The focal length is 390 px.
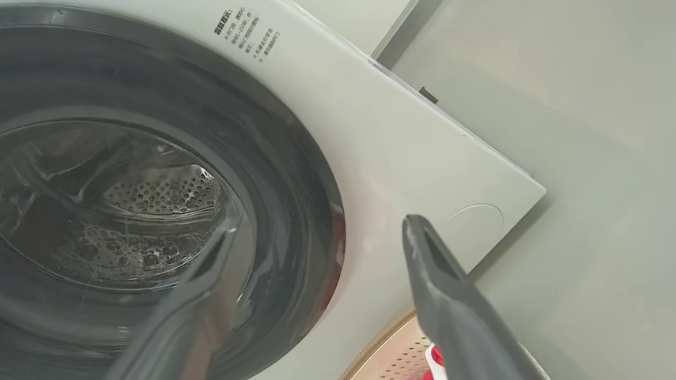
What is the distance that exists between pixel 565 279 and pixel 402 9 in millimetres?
774

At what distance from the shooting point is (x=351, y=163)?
1.443 feet

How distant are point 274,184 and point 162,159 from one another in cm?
12.7

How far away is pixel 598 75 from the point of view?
23.05 inches

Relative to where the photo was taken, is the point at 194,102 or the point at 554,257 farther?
the point at 554,257

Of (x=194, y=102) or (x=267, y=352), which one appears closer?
(x=194, y=102)

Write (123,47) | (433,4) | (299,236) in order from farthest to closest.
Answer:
(433,4), (299,236), (123,47)

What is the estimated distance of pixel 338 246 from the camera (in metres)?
0.465

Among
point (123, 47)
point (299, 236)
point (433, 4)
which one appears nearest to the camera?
point (123, 47)

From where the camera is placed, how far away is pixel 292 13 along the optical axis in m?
0.354

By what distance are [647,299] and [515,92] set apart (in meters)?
0.415

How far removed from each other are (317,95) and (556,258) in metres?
0.389

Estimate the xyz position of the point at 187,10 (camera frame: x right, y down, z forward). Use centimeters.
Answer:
(-12.3, -14.7, 33.2)

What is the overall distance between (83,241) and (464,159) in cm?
46.7

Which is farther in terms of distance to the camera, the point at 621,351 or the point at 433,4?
the point at 433,4

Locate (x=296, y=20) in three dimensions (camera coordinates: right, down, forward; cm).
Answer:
(-3.7, -15.1, 35.9)

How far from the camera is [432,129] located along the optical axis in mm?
450

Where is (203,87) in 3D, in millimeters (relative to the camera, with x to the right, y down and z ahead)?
(-118, -90, 353)

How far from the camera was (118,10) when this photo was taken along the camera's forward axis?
12.59 inches

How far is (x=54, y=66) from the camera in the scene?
0.319 m

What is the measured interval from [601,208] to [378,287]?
31.1 cm

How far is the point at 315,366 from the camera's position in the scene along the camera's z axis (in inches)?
23.51

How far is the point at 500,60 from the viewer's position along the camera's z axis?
774 millimetres
